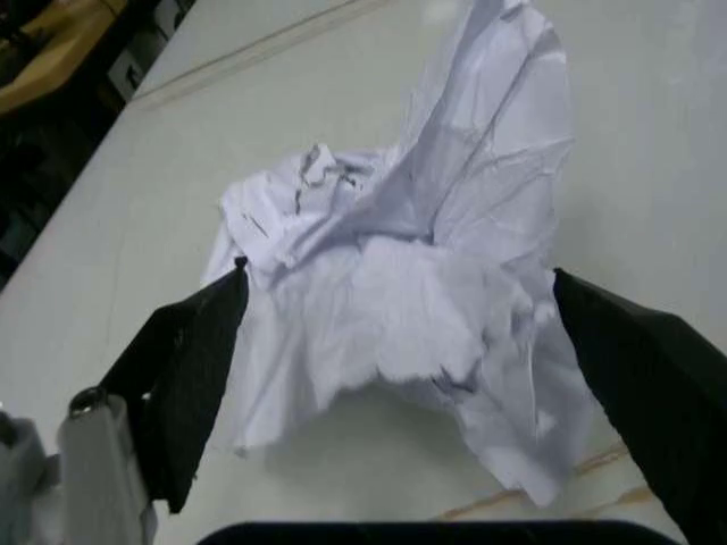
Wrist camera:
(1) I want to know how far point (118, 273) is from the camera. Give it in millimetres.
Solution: 291 mm or so.
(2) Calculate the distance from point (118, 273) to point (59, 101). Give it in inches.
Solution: My estimate is 29.8 in.
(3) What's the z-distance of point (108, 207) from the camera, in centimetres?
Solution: The camera is 35.1 cm from point (108, 207).
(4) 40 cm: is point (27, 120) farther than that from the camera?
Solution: Yep
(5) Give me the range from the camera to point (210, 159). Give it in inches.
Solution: I'd say 12.7 in.
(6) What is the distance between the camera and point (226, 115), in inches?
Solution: It's 13.7 in away.
